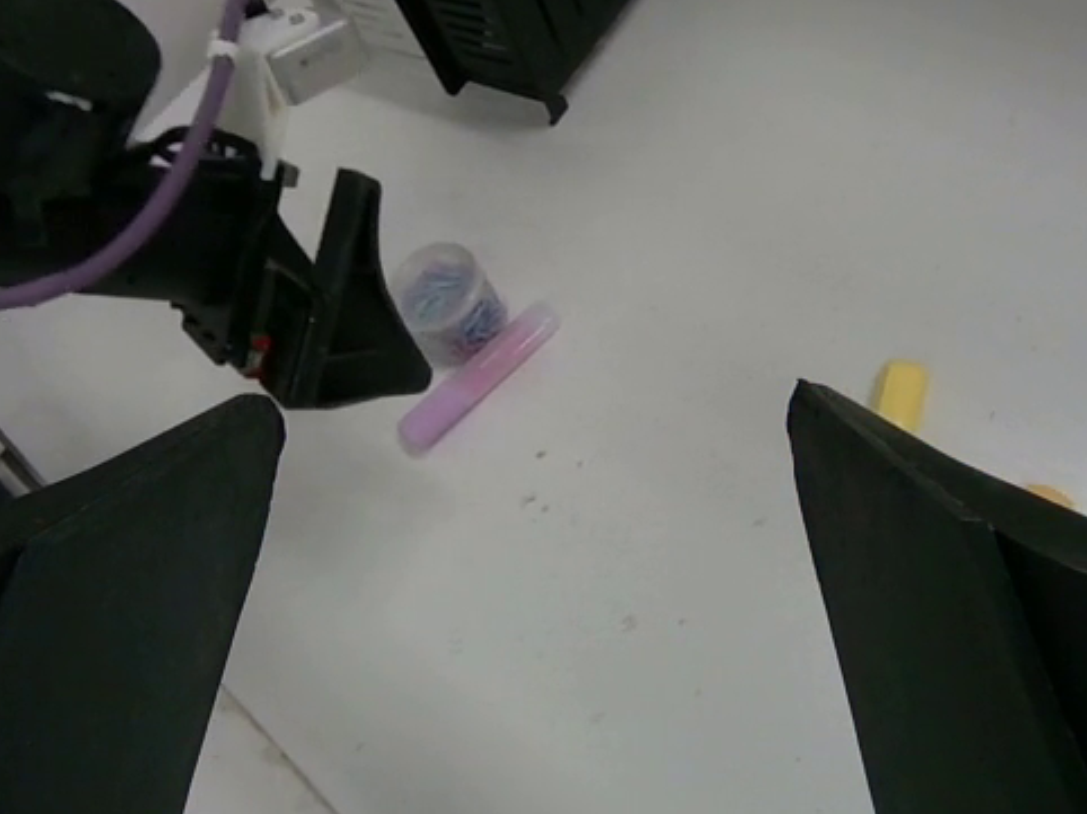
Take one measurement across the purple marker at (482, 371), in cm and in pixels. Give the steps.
Physical span ≈ 12.1 cm
Endpoints: (404, 443), (551, 309)
Span in pixels = √((551 − 404)² + (443 − 309)²) = 199 px
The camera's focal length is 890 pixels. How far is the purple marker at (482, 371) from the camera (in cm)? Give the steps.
Depth = focal length × physical span ÷ span in pixels = 890 × 12.1 ÷ 199 = 54.1 cm
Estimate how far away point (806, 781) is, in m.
0.388
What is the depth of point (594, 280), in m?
0.566
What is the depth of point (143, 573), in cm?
10.1
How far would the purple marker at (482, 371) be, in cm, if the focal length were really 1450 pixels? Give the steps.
Depth = focal length × physical span ÷ span in pixels = 1450 × 12.1 ÷ 199 = 88.2 cm
